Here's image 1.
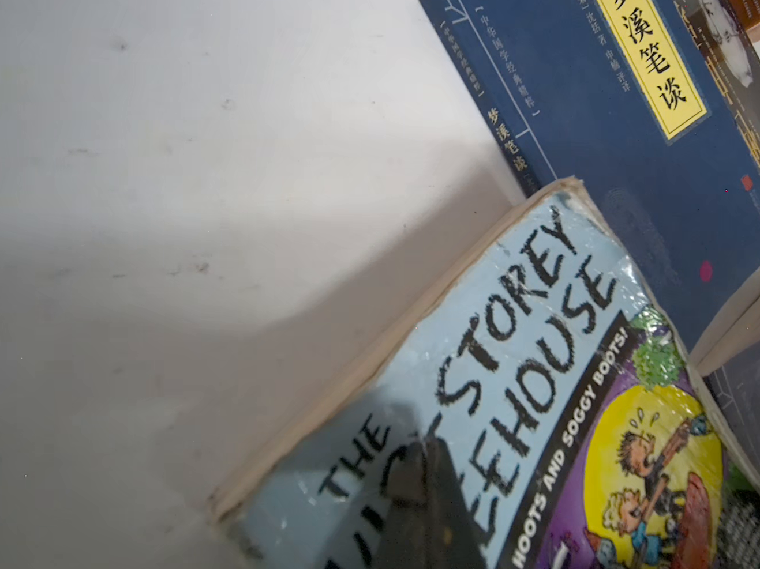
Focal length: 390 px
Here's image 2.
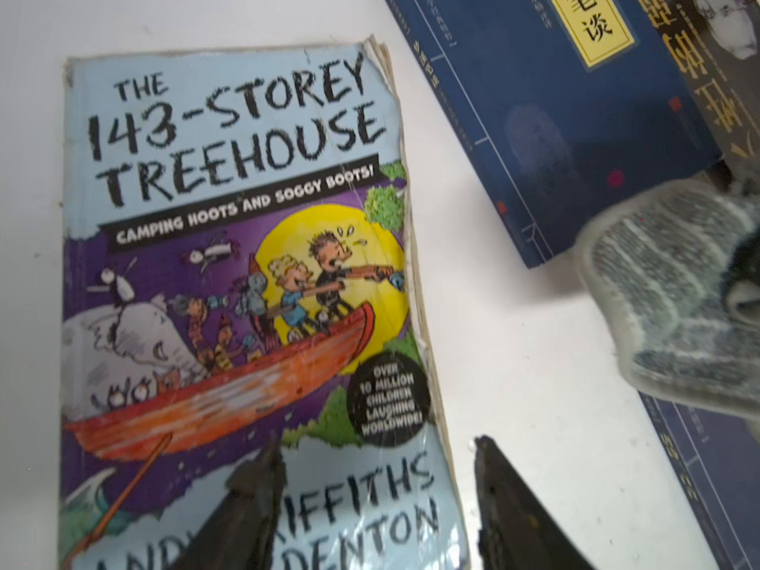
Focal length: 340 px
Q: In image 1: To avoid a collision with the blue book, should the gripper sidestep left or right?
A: Left.
